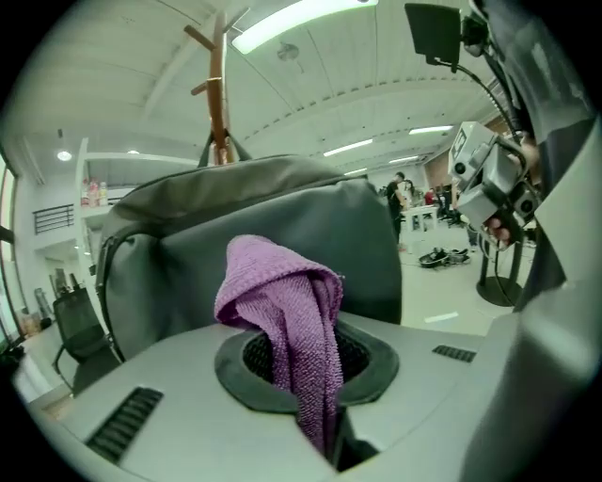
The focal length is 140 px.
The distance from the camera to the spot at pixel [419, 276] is 1.66 m.
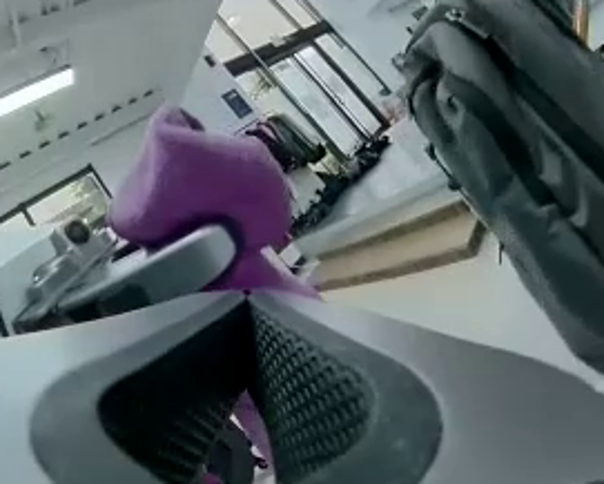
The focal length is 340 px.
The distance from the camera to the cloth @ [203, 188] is 0.16 m.
